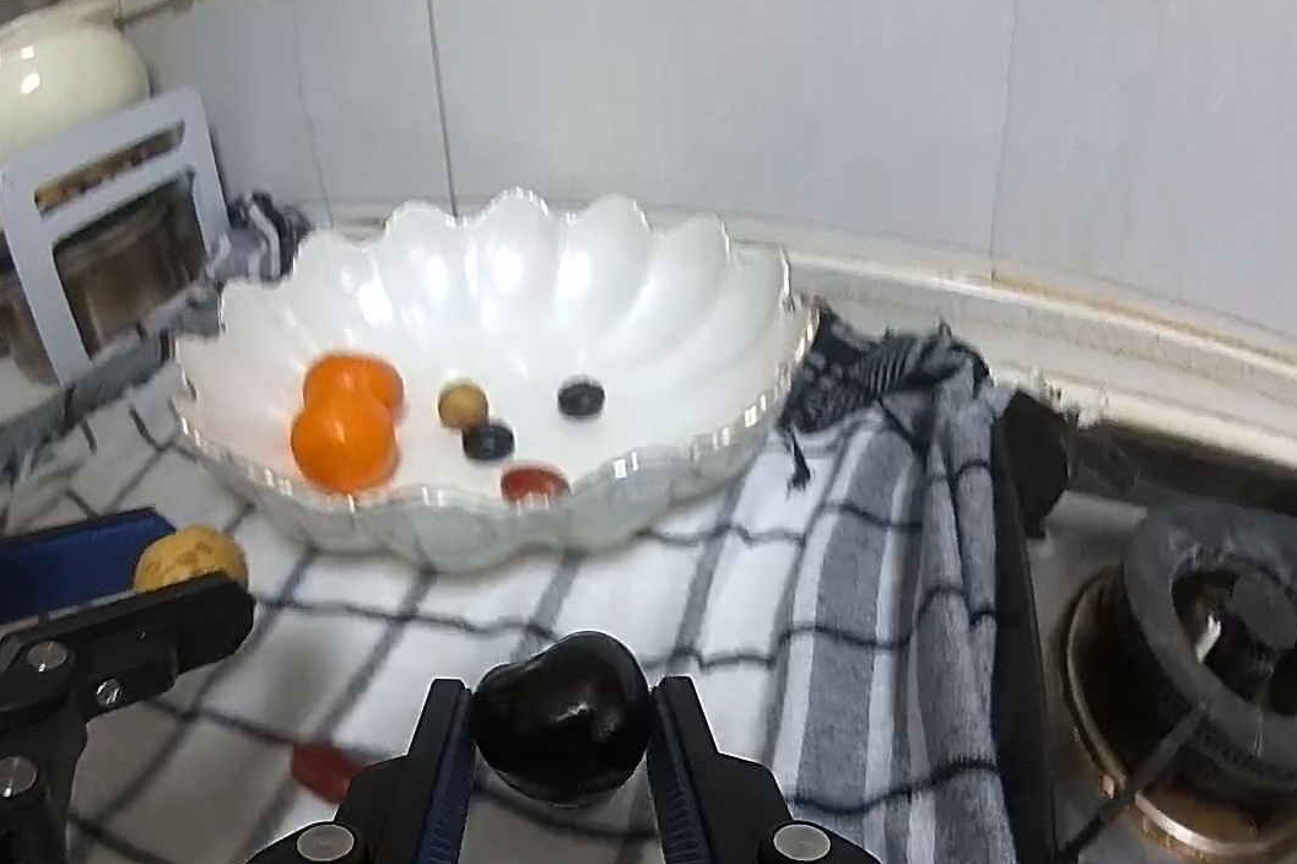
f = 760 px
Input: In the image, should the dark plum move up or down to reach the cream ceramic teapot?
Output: up
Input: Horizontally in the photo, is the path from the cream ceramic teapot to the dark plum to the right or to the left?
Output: right
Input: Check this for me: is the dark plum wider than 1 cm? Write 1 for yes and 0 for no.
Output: 1
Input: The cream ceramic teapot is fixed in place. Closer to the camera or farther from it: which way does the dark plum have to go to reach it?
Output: farther
